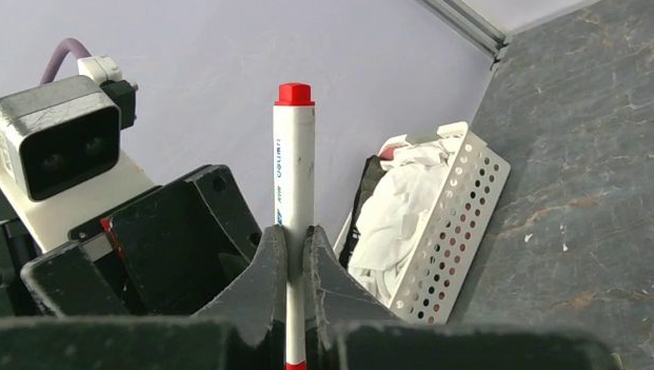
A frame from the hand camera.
Which is nearer to the camera, would you say: the surface at <60, 97> or the surface at <441, 188>? -> I'd say the surface at <60, 97>.
Which is nearest the camera out of the surface at <219, 2> and the surface at <223, 220>? -> The surface at <223, 220>, it seems.
Compute the depth of the surface at <393, 91> in camera coordinates. In centimeters, please. Roughly is fine. -> The depth is 73 centimetres.
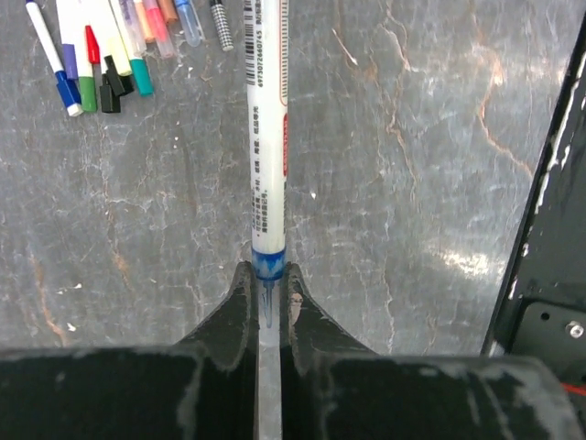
Which is nearer to the camera, would you say: the surface at <451, 118> or the surface at <193, 202>? -> I'd say the surface at <451, 118>.
Which is nearest the camera out of the surface at <522, 203> and the surface at <42, 324>? -> The surface at <522, 203>, it seems.
Compute the depth of the surface at <313, 260> in camera coordinates. In centimeters, please. Roughly is fine. -> The depth is 34 centimetres.
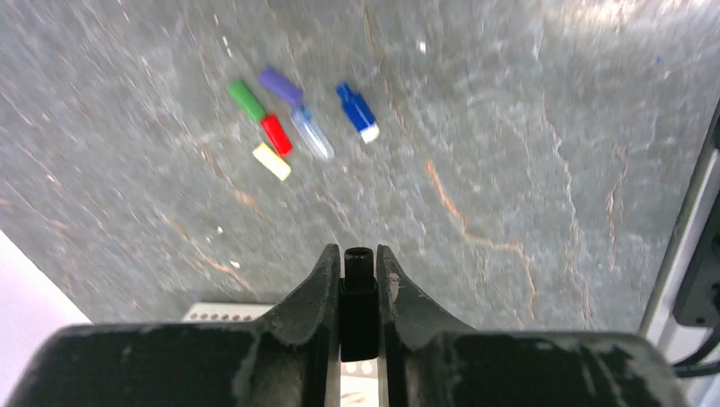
Which is nearer to the camera, would you say: the surface at <205, 207> or the surface at <427, 68>? -> I'd say the surface at <427, 68>.
Which is nearest the camera out of the surface at <195, 284> and the surface at <193, 187>? -> The surface at <193, 187>, it seems.
Compute the depth of the surface at <162, 80> in camera coordinates. In centimeters, please. Roughly is fine. -> The depth is 28 centimetres.
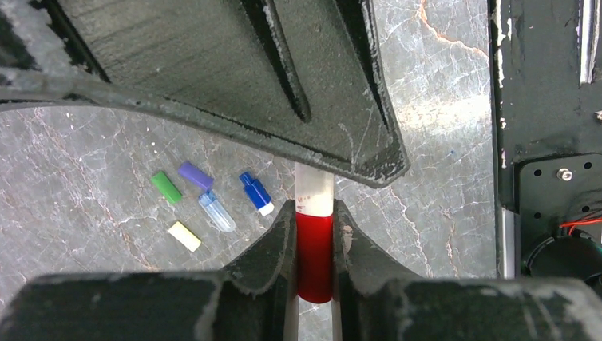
Which is nearer to the camera, would you say: the surface at <556, 230> or the surface at <296, 11>? -> I'd say the surface at <296, 11>.
Which is nearest the camera out of the surface at <295, 235> and the surface at <114, 57>? -> The surface at <114, 57>, it seems.
Compute the depth of the surface at <259, 25> in camera coordinates. In centimeters, please. Roughly is fine. -> The depth is 7 centimetres.
